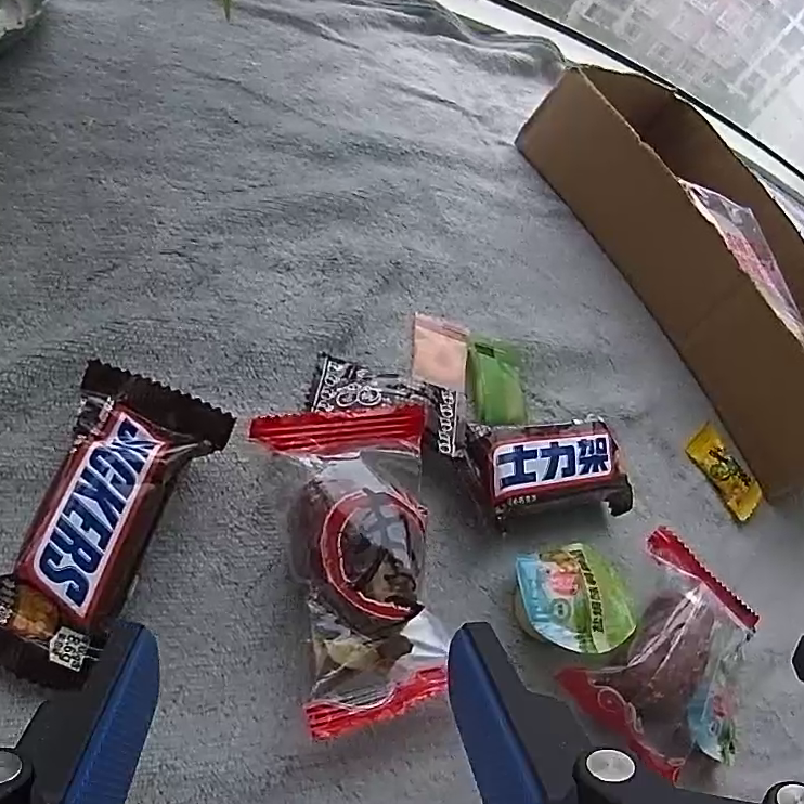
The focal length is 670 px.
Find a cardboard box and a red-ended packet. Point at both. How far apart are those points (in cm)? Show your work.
Cardboard box: at (608, 139), depth ≈ 28.7 cm
Red-ended packet: at (355, 515), depth ≈ 15.9 cm
Difference across the image ≈ 23.0 cm
Depth difference = 28.7 − 15.9 = 12.8 cm
Straight-line distance = √(difference across the image² + depth difference²) = √(23.0² + 12.8²) = 26.3 cm
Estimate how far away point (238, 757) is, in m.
0.150
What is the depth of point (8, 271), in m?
0.186
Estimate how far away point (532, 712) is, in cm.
8.7
